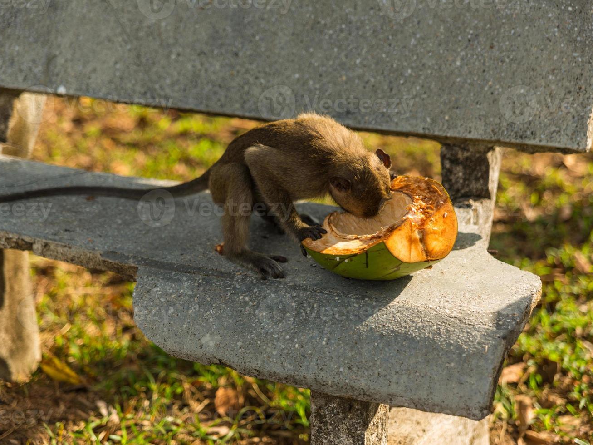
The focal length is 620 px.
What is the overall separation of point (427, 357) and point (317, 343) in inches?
16.4

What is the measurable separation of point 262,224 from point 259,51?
39.9 inches

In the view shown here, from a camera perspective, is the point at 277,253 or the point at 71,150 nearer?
the point at 277,253

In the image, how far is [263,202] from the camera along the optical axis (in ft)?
11.2

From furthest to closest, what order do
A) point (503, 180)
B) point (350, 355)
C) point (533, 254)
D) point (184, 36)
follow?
point (503, 180), point (533, 254), point (184, 36), point (350, 355)

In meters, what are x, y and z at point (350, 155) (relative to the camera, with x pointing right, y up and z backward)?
(0.26, 0.32, -3.01)

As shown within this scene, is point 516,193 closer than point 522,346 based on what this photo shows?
No

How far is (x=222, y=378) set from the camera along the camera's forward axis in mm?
4017

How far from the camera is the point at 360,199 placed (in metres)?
2.92

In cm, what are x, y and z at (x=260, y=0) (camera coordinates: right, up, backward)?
(-21, 131, -368)

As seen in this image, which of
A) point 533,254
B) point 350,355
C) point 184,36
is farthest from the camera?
point 533,254

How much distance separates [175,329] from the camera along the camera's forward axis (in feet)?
8.64

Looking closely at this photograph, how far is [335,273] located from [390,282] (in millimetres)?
246

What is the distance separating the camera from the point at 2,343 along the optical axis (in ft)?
12.7

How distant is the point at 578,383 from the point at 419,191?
66.8 inches

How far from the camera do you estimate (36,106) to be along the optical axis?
441 cm

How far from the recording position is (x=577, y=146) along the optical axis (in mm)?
3045

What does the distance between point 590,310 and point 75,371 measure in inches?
134

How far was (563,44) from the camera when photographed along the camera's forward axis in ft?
10.1

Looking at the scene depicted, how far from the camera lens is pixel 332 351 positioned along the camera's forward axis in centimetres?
237

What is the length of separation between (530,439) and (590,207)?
2.35 m

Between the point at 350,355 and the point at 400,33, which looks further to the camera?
the point at 400,33

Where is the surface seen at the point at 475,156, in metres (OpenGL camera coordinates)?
(1.01, 0.37, -3.52)
